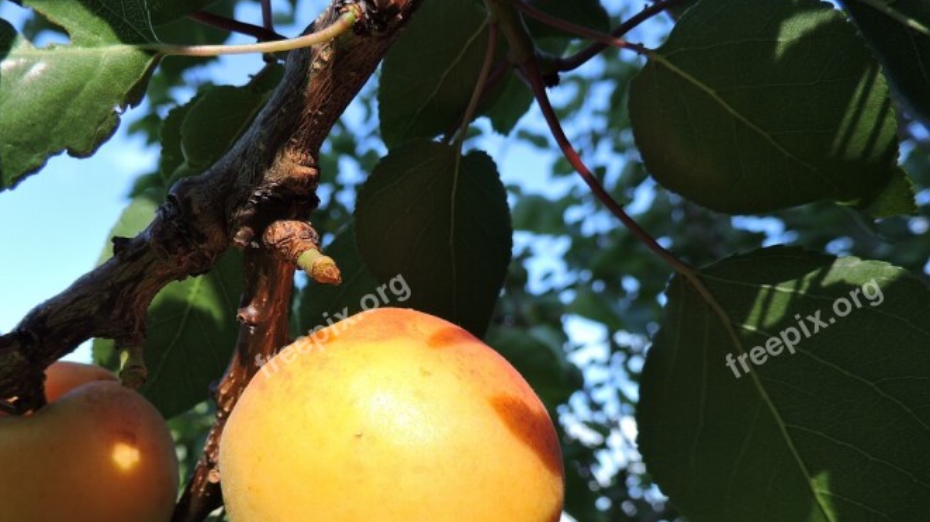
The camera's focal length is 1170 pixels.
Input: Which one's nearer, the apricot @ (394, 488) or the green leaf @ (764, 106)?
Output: The apricot.
